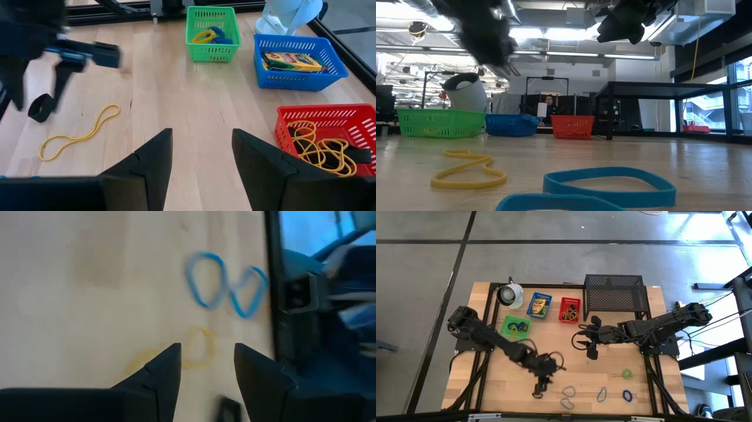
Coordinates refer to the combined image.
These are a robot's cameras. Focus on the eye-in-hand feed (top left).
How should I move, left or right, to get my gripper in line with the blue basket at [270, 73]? Right
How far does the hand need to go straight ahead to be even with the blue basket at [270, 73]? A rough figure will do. 10 inches
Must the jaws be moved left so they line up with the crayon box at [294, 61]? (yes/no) No
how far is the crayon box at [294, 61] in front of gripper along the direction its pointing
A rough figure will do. 12 inches
